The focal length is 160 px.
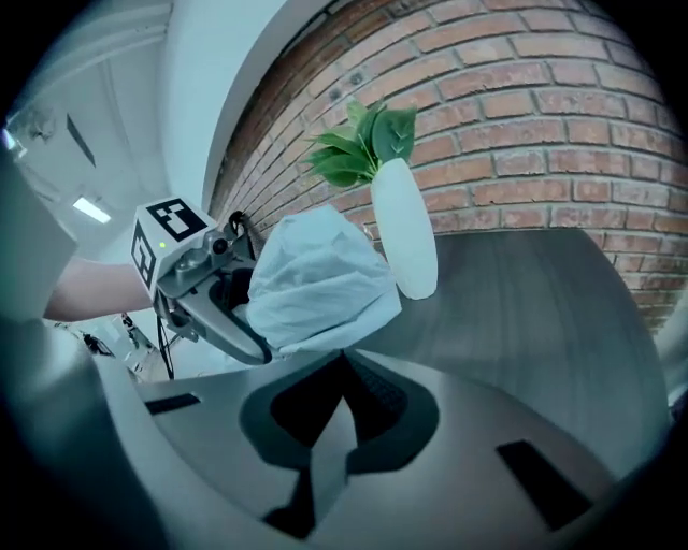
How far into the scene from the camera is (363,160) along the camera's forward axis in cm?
16.6

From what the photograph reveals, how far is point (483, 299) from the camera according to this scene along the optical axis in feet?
0.631

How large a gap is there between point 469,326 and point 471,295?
0.056 m

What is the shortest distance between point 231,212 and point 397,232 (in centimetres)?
139.0

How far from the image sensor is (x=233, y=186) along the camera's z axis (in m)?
0.853

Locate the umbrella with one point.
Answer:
(318, 280)

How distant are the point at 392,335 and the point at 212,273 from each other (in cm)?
24.3

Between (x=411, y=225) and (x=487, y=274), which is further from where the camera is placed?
(x=487, y=274)

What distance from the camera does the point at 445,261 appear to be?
0.295 metres

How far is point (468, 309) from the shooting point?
0.635 ft

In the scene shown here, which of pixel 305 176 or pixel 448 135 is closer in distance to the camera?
pixel 448 135

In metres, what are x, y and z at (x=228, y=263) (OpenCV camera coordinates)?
(-0.140, -0.009, 0.172)

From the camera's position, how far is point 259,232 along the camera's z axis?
0.994 meters

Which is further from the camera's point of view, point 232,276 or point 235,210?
point 235,210

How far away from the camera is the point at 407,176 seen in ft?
0.555

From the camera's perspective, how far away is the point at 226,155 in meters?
0.698

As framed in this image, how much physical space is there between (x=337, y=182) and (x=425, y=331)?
0.793 feet

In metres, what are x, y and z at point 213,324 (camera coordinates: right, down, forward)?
(-0.104, 0.043, 0.104)
